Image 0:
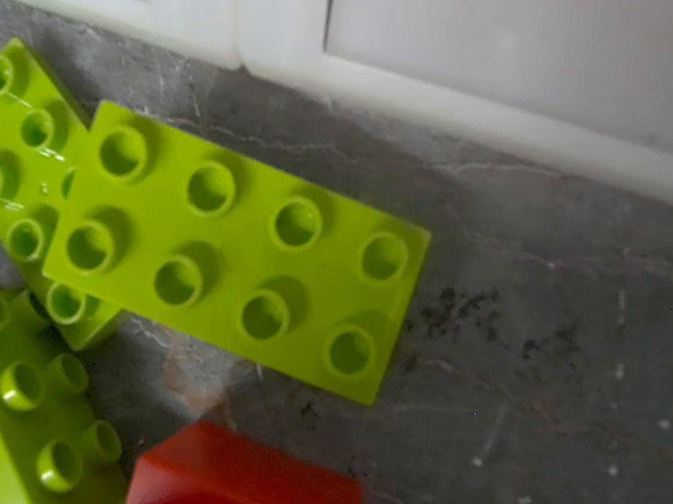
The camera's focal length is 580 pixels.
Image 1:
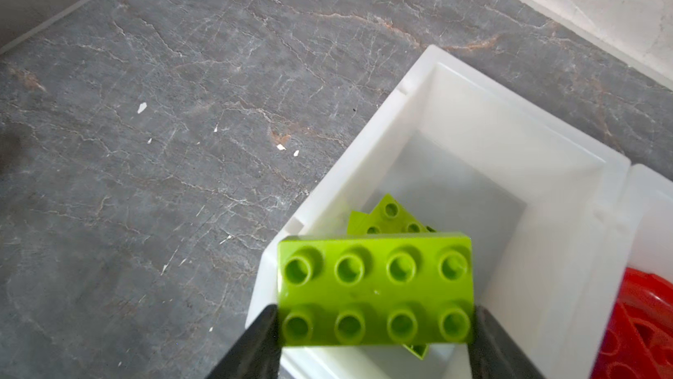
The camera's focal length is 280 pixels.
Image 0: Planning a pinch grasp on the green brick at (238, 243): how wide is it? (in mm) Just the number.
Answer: 31
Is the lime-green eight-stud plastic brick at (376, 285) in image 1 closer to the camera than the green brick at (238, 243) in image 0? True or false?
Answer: True
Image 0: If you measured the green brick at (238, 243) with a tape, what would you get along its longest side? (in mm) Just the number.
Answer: 62
